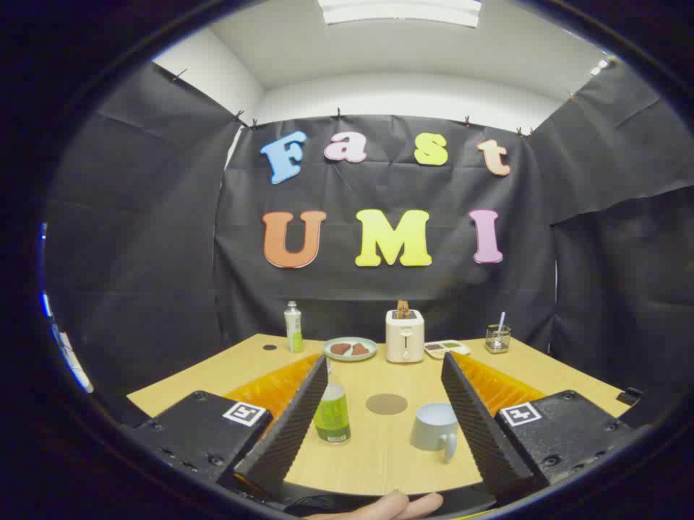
Which one is closer to the lens, the surface at 277,220 or the cup located at 435,427, in this image?
Should be the cup located at 435,427.

How far is the bottle located at 332,413 from where the picture was taken? No need to be exact.
It's 26 centimeters away.

I'd like the distance from the camera to the coaster located at 387,404. No need to be exact.
Roughly 41 centimeters.

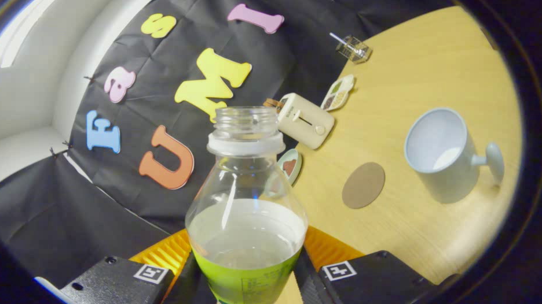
Which one is closer to the lens, the small cream toaster located at 304,121 or the round brown coaster located at 363,184, in this image?
Should be the round brown coaster.

How far is the surface at 356,142 from where the picture was taken? No need to be exact.
It's 43 centimeters away.

I'd like the distance from the camera to the surface at 258,16. No need to be exact.
Roughly 70 centimeters.

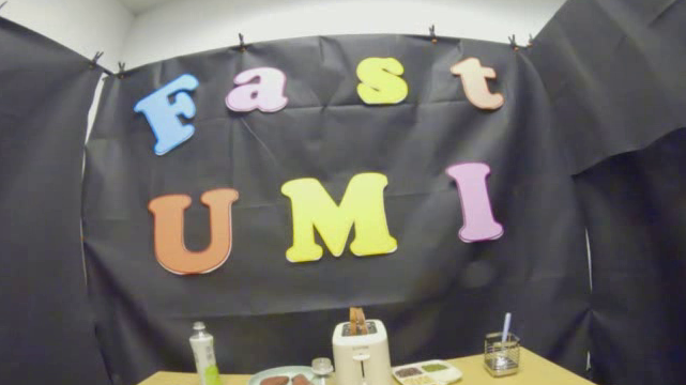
Which one is closer to the lens, the surface at 468,341 or the surface at 555,171, in this image?
Should be the surface at 468,341.

How far is the surface at 427,359 from where the picture was taken? No need to be exact.
It's 93 centimeters away.

I'd like the distance from the camera to the surface at 227,78. No need to be exact.
Roughly 126 centimeters.

